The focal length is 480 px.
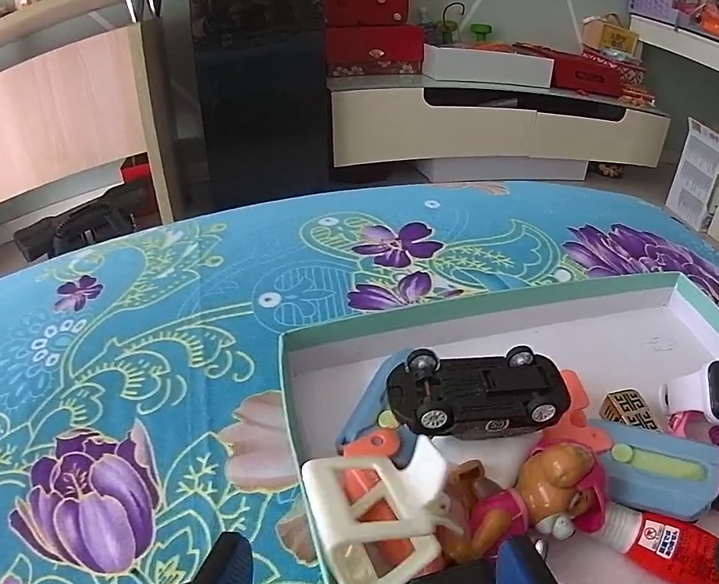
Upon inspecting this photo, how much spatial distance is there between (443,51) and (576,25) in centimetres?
81.1

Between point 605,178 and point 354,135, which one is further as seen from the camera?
point 605,178

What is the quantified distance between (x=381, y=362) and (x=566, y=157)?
1.542 m

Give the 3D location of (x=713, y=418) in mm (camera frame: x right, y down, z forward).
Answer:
(177, 52, 187)

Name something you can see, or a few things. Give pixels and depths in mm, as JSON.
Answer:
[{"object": "overturned black toy car", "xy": [471, 387], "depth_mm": 183}, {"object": "flowered cloth", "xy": [50, 411], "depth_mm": 241}]

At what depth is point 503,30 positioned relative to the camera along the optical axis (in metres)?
1.560

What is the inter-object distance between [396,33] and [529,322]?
52.05 inches

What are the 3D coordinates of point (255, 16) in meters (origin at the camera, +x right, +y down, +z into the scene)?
(-0.244, -0.683, 1.009)

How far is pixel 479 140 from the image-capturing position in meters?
1.408

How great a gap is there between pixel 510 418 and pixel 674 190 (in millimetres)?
1846

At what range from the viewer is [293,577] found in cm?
16.8

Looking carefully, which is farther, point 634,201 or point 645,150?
point 645,150

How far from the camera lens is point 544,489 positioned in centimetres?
15.6

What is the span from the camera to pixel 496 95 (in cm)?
136.1

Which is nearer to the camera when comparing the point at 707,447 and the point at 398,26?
the point at 707,447

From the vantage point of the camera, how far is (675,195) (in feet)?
5.055

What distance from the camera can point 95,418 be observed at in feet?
0.785

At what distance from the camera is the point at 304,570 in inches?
6.75
